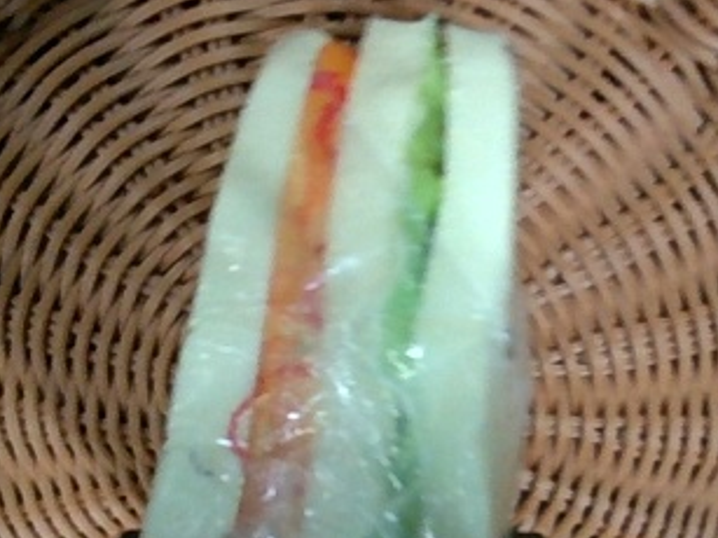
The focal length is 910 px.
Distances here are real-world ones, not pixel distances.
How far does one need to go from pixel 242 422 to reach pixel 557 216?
0.296 ft

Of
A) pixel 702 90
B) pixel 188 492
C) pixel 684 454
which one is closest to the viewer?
pixel 188 492

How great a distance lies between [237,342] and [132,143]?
0.075 m

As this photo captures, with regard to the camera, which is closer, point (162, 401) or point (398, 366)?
point (398, 366)

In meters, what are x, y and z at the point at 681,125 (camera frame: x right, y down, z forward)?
(0.070, -0.031, 0.193)

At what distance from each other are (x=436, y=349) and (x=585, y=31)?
0.284 ft

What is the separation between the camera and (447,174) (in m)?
0.157

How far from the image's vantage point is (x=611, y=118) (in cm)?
19.3

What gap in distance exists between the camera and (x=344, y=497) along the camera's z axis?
0.139 meters

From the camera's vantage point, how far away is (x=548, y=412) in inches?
8.35

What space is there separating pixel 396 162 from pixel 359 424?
0.151 ft

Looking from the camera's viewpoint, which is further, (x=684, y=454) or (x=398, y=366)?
(x=684, y=454)

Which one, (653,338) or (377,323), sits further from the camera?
(653,338)

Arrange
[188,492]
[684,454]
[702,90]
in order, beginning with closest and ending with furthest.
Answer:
[188,492]
[702,90]
[684,454]

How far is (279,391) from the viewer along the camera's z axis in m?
0.146

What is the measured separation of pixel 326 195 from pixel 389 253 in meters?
0.015

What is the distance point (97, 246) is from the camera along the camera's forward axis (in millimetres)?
212

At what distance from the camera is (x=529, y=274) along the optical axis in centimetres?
20.3

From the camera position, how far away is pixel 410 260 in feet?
0.499

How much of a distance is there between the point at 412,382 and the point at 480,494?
0.068 feet

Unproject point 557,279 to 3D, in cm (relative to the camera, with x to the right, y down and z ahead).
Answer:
(4.5, 0.2, 20.4)

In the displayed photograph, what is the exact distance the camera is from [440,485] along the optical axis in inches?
5.54

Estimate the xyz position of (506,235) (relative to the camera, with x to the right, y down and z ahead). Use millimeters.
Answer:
(26, -6, 156)
